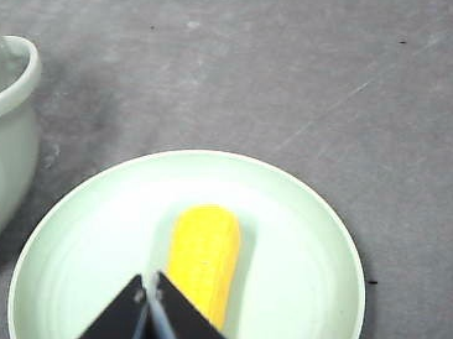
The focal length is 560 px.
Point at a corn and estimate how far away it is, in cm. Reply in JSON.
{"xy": [202, 262], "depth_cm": 30.5}
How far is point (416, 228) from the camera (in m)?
0.348
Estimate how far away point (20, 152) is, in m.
0.360
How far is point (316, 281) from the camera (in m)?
0.325
